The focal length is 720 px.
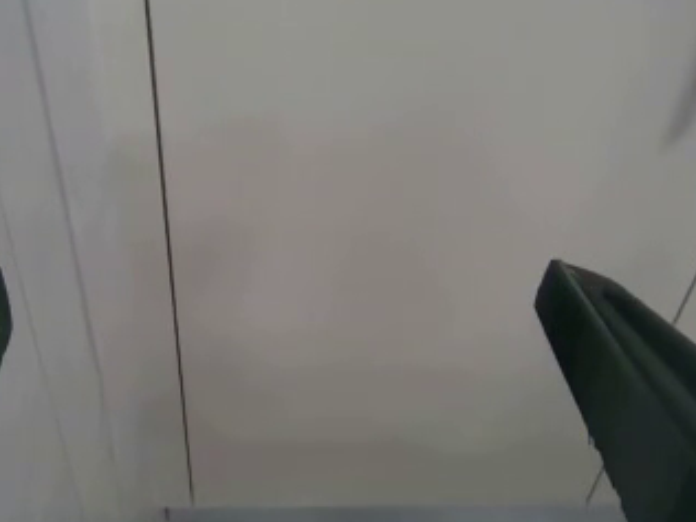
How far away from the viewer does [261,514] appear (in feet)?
2.442

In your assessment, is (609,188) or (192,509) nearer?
(609,188)

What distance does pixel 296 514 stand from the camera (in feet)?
2.484

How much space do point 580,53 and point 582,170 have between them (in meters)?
0.083

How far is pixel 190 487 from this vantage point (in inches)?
26.64

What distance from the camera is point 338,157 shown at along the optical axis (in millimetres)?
487

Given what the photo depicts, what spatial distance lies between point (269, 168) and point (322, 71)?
0.073 meters

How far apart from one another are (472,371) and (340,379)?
4.37 inches

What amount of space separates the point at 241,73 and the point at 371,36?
8.0cm

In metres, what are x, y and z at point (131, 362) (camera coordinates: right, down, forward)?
(-0.165, 0.076, 0.523)

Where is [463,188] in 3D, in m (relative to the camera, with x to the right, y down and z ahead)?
(0.076, -0.049, 0.516)

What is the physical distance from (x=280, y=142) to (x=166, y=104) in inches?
3.05

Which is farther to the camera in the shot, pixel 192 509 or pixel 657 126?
pixel 192 509

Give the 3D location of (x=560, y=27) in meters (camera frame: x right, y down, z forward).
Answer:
(0.121, -0.136, 0.459)

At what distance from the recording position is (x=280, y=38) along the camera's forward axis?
43.4cm

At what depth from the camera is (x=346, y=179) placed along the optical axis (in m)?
0.497

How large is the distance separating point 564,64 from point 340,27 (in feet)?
0.464

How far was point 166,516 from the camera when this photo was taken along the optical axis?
2.357 feet

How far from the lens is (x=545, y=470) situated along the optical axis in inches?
28.43

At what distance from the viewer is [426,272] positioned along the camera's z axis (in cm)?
55.4
